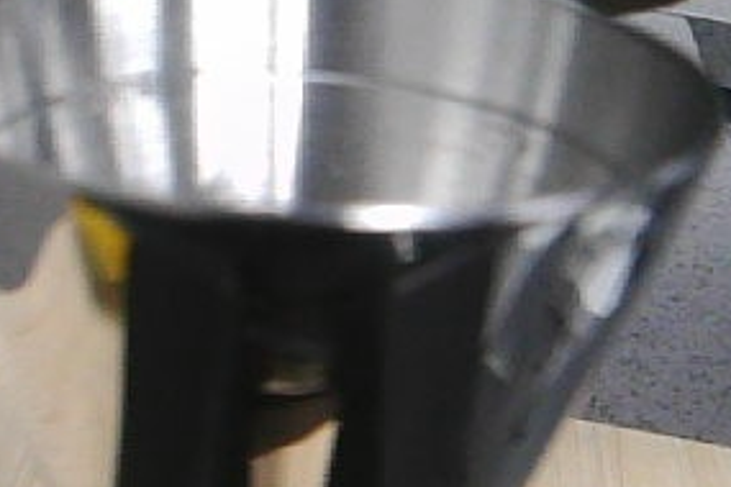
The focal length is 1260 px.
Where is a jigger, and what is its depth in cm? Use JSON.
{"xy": [309, 226], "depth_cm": 5.8}
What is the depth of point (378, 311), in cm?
6.1
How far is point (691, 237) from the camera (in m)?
0.49
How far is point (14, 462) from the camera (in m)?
0.30
